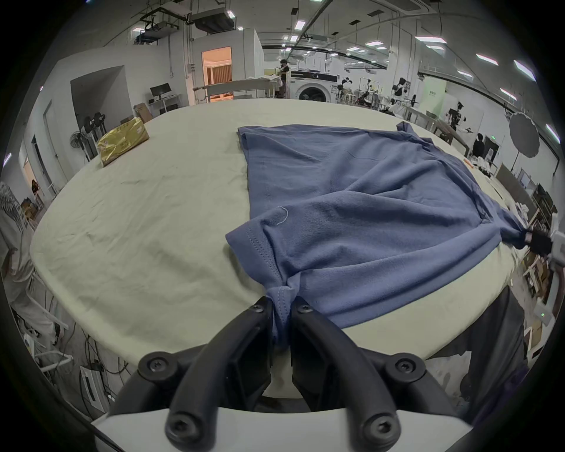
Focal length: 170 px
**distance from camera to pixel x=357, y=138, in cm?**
30.5 cm.

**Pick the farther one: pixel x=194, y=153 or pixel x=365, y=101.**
Pixel x=365, y=101.

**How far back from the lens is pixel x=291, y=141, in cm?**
27.1 cm.

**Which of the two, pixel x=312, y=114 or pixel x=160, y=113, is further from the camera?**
Pixel x=160, y=113.

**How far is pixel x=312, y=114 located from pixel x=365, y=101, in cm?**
865.5 cm.

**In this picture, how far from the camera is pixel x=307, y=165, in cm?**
22.5 cm.

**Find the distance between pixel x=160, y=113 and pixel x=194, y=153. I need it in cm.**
632.9 cm.

